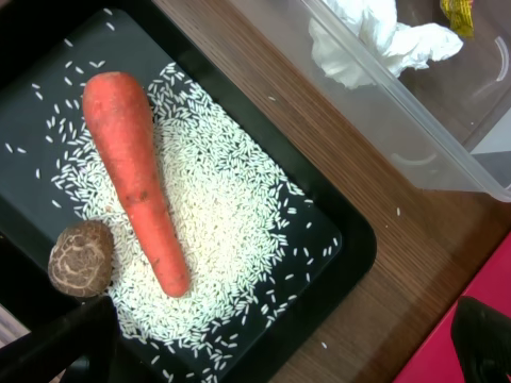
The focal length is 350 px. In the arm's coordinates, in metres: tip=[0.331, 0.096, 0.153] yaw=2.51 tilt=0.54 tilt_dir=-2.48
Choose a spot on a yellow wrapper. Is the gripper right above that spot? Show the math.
Yellow wrapper: pixel (463, 25)
Spot straight below the gripper: (250, 251)
Gap right in the picture ≈ 0.153 m
Gap up in the picture ≈ 0.172 m
Picture right, in the arm's axes = (cos(yaw), sin(yaw)) = (cos(2.51), sin(2.51)) = (-0.807, 0.590)
Picture up, in the arm's axes = (-sin(yaw), cos(yaw)) = (-0.590, -0.807)
Move = gap right × picture right + gap up × picture up = 0.153 × (-0.807, 0.590) + 0.172 × (-0.590, -0.807) = (-0.225, -0.049) m
Target = tip + move = (0.331, 0.096) + (-0.225, -0.049) = (0.106, 0.047) m
Length of the move = √((-0.225)² + (-0.049)²) = 0.230 m
Lined up (within 0.02 m)? 0.230 ≥ 0.02, so no
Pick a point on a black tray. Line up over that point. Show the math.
Black tray: pixel (16, 42)
Spot straight below the gripper: (250, 251)
Gap right in the picture ≈ -0.154 m
Gap up in the picture ≈ 0.136 m
Picture right, in the arm's axes = (cos(yaw), sin(yaw)) = (cos(2.51), sin(2.51)) = (-0.807, 0.590)
Picture up, in the arm's axes = (-sin(yaw), cos(yaw)) = (-0.590, -0.807)
Move = gap right × picture right + gap up × picture up = -0.154 × (-0.807, 0.590) + 0.136 × (-0.590, -0.807) = (0.044, -0.201) m
Target = tip + move = (0.331, 0.096) + (0.044, -0.201) = (0.375, -0.105) m
Length of the move = √(0.044² + (-0.201)²) = 0.206 m
Lined up to begin with (within 0.02 m)? 0.206 ≥ 0.02, so no
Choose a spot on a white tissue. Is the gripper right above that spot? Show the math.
White tissue: pixel (405, 46)
Spot straight below the gripper: (250, 251)
Gap right in the picture ≈ 0.101 m
Gap up in the picture ≈ 0.145 m
Picture right, in the arm's axes = (cos(yaw), sin(yaw)) = (cos(2.51), sin(2.51)) = (-0.807, 0.590)
Picture up, in the arm's axes = (-sin(yaw), cos(yaw)) = (-0.590, -0.807)
Move = gap right × picture right + gap up × picture up = 0.101 × (-0.807, 0.590) + 0.145 × (-0.590, -0.807) = (-0.167, -0.057) m
Target = tip + move = (0.331, 0.096) + (-0.167, -0.057) = (0.164, 0.039) m
Length of the move = √((-0.167)² + (-0.057)²) = 0.176 m
Lined up (within 0.02 m)? 0.176 ≥ 0.02, so no
